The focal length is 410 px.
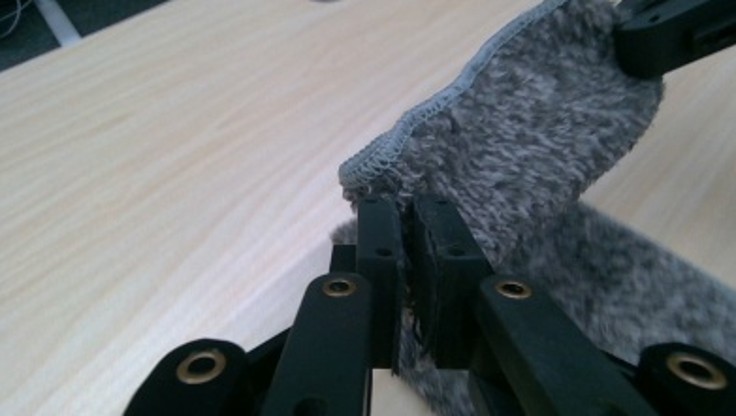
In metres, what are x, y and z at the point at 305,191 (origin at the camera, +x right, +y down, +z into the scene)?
(-0.036, -0.010, 0.236)

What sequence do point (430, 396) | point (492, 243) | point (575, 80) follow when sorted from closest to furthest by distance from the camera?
point (492, 243) < point (575, 80) < point (430, 396)

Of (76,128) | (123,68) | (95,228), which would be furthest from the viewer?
(123,68)

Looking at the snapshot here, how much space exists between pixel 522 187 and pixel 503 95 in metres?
0.03

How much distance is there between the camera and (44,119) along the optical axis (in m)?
0.27

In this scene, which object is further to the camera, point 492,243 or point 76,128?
point 76,128

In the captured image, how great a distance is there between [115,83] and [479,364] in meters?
0.32

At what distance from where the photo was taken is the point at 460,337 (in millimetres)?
76

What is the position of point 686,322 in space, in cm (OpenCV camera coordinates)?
(14.4, 5.2, 18.3)

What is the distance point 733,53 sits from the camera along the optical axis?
1.002 feet

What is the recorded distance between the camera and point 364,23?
1.095 feet

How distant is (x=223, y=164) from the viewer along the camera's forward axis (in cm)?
24.8

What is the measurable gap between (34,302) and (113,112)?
0.448ft

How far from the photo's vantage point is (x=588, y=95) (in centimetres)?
14.4

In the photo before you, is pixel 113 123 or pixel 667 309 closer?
pixel 667 309

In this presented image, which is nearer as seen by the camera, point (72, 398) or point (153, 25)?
point (72, 398)

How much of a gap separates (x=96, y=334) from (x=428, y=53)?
27.4 cm

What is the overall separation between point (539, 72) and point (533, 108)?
1.3cm

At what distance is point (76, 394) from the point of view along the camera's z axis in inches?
6.88

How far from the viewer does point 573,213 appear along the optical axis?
8.50 inches

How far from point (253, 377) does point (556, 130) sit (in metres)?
0.12

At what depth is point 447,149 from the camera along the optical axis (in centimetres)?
10.2

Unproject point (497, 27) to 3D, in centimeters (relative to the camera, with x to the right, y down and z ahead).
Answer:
(10.5, -14.6, 32.8)
